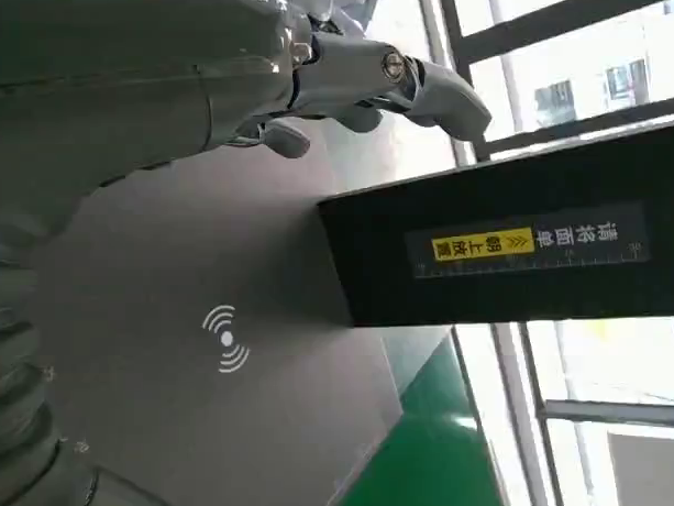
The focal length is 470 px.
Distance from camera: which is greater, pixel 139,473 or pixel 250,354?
pixel 250,354
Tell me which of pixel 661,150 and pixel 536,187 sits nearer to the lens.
pixel 661,150
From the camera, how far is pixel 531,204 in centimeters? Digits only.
37.3
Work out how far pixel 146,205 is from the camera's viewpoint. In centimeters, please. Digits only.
33.8
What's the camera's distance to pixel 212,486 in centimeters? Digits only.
34.3
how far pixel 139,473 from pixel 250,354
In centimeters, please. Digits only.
12.0
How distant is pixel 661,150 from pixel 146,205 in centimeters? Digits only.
36.2
